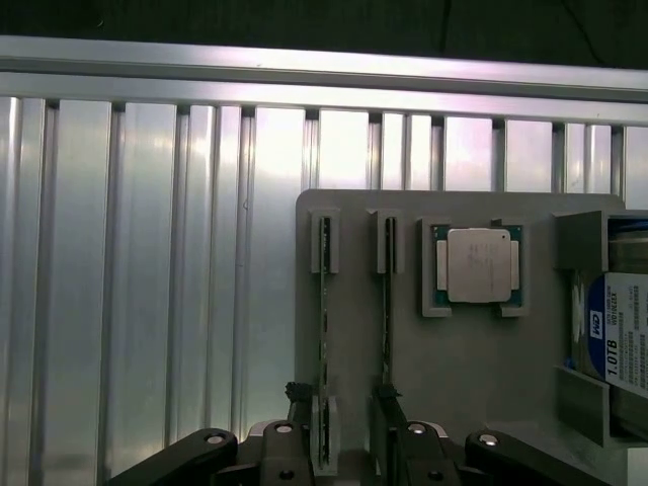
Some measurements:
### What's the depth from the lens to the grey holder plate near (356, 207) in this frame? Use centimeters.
24.2 centimeters.

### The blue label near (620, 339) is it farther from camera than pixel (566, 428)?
No.

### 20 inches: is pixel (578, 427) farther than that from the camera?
No.

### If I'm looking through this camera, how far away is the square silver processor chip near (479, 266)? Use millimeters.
229 millimeters.

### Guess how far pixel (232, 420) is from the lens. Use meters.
0.241 meters.

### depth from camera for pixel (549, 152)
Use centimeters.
25.5 centimeters.

